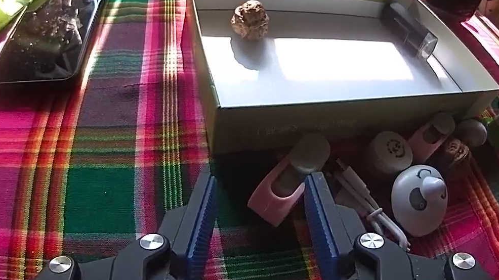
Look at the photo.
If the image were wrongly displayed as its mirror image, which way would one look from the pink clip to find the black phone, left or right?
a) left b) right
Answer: b) right
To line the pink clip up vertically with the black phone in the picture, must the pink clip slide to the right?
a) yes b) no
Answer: b) no
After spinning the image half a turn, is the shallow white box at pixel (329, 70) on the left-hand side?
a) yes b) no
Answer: a) yes
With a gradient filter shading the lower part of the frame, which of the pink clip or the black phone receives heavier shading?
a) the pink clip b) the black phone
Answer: a) the pink clip
